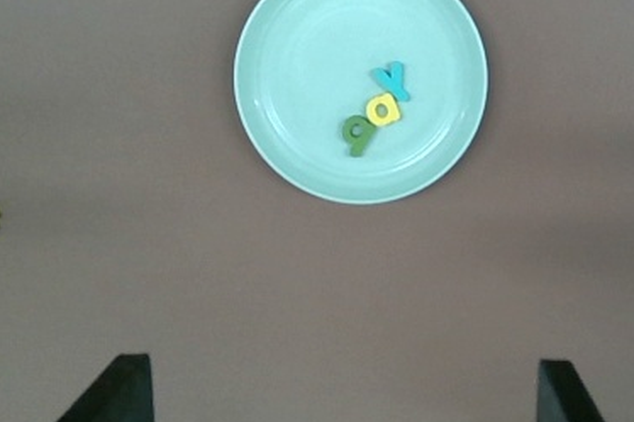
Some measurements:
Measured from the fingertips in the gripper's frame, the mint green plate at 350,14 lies 21 millimeters left, 113 millimeters up and 376 millimeters forward.
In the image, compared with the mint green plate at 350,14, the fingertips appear lower.
